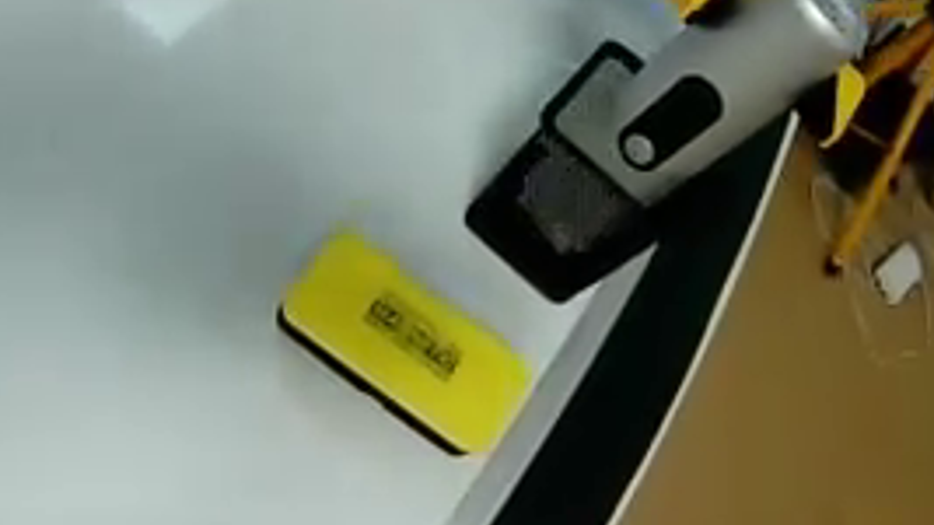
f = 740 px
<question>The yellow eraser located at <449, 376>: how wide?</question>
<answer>Somewhere near 0.052 meters.</answer>
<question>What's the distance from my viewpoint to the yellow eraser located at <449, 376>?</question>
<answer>Roughly 0.317 meters from the viewpoint.</answer>
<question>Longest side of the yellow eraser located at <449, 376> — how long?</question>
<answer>0.110 meters, roughly.</answer>
